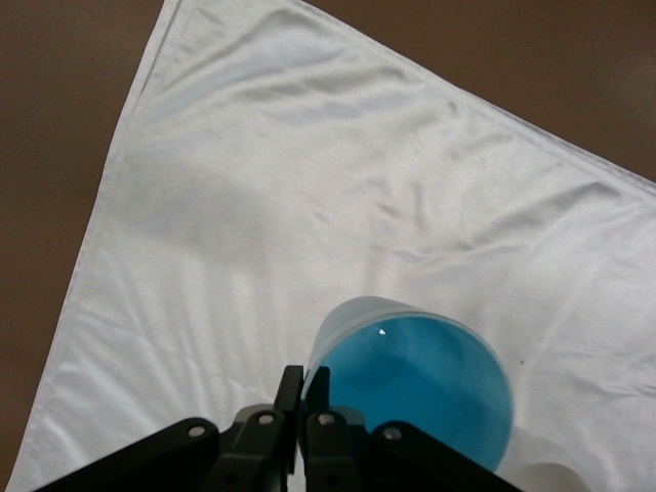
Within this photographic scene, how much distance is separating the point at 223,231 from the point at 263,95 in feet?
0.414

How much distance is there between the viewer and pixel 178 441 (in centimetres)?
10.5

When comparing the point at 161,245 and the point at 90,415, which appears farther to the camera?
the point at 90,415

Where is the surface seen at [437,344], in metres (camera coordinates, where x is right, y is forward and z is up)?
(0.054, 0.202, -0.048)

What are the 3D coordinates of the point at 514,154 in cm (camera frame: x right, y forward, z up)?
(16.5, 35.7, 8.7)

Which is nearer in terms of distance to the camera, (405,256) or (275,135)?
(275,135)

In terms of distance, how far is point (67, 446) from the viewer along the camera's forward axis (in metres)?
0.418

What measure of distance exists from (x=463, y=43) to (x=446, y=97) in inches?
1.81

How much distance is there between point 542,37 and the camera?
0.336 meters

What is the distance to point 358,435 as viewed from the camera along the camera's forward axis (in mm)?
118

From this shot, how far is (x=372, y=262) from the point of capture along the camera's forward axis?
378 millimetres

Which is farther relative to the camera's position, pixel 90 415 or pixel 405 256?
pixel 90 415

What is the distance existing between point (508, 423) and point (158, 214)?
32.8cm

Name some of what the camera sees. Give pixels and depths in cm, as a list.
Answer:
- cloth (308, 183): 36.1 cm
- cup (420, 379): 20.7 cm

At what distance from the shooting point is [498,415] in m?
0.162

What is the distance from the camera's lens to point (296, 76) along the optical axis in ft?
1.117

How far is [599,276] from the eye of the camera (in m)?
0.383

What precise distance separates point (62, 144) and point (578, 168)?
1.534 feet
